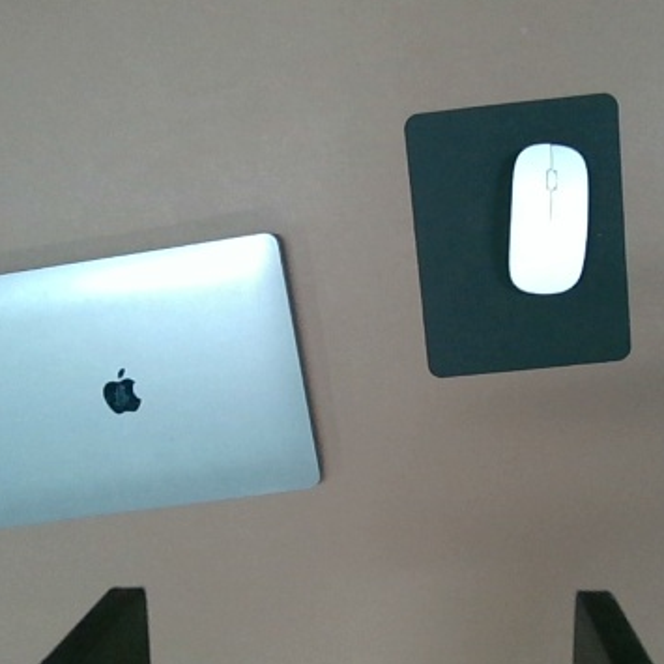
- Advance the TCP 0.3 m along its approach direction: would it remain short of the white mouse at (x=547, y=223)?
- yep
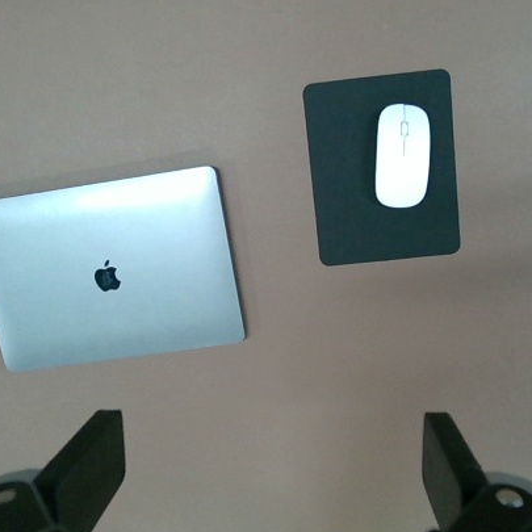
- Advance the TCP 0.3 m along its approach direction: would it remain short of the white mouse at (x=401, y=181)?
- yep
